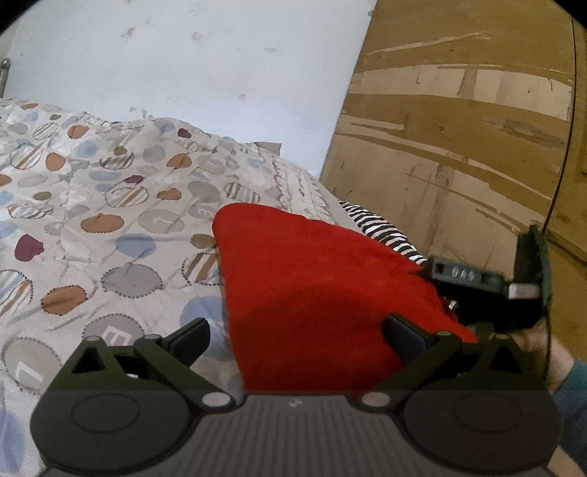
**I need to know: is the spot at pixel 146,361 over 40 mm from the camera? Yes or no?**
Yes

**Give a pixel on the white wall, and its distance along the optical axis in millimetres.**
183,55, 1067 mm

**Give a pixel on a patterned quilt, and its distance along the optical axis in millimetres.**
110,228, 286 mm

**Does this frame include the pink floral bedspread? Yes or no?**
No

